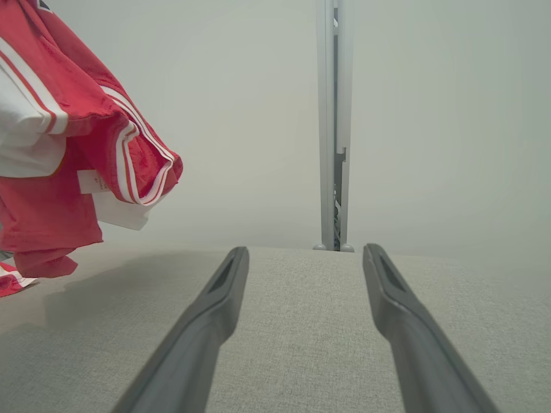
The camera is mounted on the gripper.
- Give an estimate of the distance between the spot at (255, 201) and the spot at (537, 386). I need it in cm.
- 65.8cm.
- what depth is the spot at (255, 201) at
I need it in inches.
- 30.8in.
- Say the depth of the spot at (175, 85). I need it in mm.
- 732mm.
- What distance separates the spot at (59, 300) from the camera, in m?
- 0.380m.
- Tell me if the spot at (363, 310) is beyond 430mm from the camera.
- No.
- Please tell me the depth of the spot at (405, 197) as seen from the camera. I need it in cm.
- 66.5cm.
